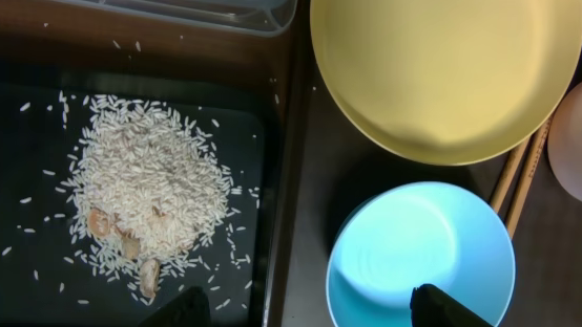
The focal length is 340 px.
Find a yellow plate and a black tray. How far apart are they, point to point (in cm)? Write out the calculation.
Yellow plate: at (447, 65), depth ~ 23.8 cm
Black tray: at (22, 142), depth ~ 21.2 cm
Difference across the image ~ 28.3 cm
Depth difference = 23.8 - 21.2 = 2.6 cm
Total distance = sqrt(difference across the image**2 + depth difference**2) = sqrt(28.3**2 + 2.6**2) = 28.4 cm
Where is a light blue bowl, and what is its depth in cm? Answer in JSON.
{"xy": [423, 236], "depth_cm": 24.9}
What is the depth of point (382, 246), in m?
0.247
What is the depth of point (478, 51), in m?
0.240
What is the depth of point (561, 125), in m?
0.235
